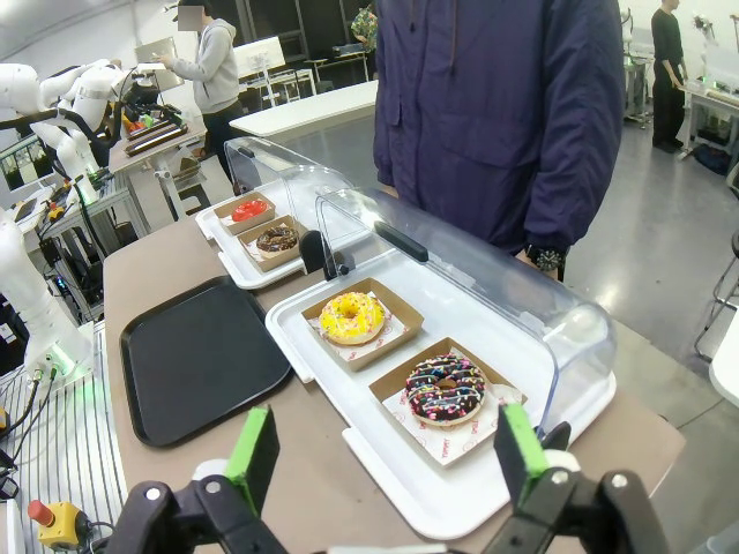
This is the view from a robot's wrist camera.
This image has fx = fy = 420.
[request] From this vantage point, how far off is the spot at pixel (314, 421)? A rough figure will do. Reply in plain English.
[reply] 50 centimeters, roughly.
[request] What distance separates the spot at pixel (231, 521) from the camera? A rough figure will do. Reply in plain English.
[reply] Looks like 8 centimeters.
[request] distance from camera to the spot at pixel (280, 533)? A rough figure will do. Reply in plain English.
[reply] It's about 38 centimeters away.
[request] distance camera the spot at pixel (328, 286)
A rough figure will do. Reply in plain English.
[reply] Somewhere near 68 centimeters.
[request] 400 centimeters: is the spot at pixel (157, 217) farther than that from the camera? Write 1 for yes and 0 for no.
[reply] 0
